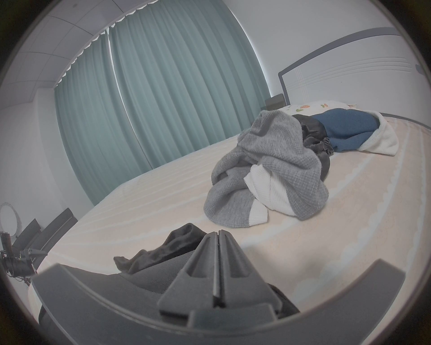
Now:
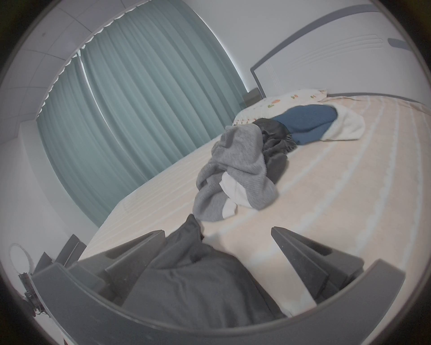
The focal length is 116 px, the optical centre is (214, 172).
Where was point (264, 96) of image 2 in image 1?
[288, 104]
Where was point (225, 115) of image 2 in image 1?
[244, 116]
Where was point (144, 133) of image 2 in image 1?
[159, 120]
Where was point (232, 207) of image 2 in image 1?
[263, 211]
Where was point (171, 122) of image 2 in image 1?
[188, 114]
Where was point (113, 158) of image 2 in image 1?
[123, 140]
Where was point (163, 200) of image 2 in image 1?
[166, 190]
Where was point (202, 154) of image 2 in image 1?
[217, 149]
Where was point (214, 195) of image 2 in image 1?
[235, 193]
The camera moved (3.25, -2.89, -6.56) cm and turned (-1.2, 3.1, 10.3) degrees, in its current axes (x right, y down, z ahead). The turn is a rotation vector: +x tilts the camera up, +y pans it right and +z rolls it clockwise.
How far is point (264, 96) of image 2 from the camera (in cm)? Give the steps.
Same point in image 1: (288, 104)
Lens distortion: too large to triangulate
Depth by eye ≈ 99.6 cm
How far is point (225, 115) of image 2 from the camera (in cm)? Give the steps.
Same point in image 1: (244, 116)
Lens distortion: small
Corrected for the turn = (244, 116) rotated by (1.2, -3.1, -10.3) degrees = (227, 110)
Parallax in y = 110 − 115 = -5 px, too small to triangulate
Depth by eye ≈ 134.8 cm
